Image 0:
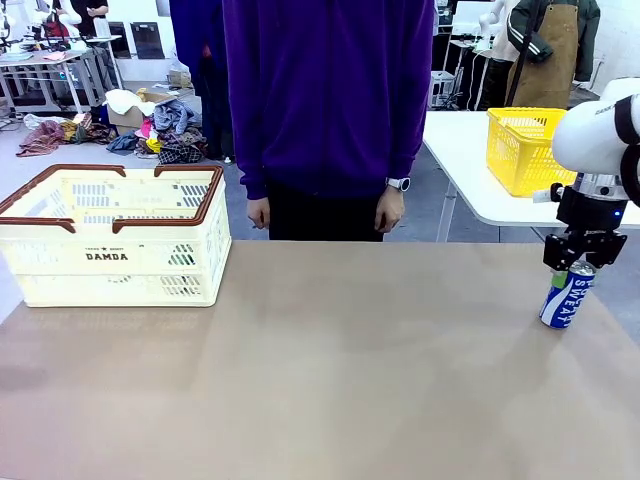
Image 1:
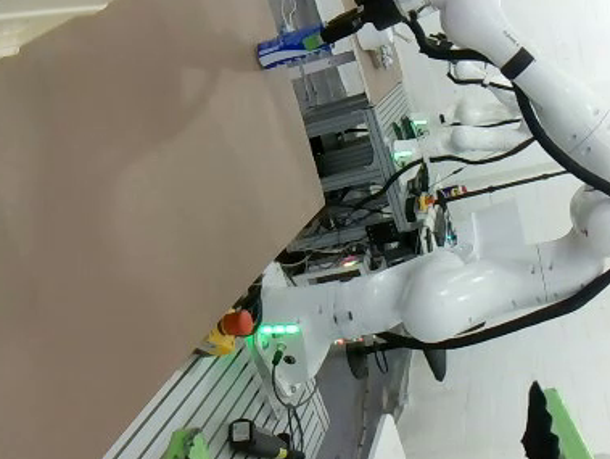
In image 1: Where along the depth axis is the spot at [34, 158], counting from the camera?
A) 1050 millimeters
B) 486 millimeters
B) 486 millimeters
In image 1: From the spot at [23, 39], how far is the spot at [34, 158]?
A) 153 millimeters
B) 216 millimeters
A) 153 millimeters
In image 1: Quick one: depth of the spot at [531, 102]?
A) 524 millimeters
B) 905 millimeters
B) 905 millimeters
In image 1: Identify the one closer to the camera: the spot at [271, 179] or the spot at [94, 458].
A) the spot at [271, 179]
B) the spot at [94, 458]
B) the spot at [94, 458]
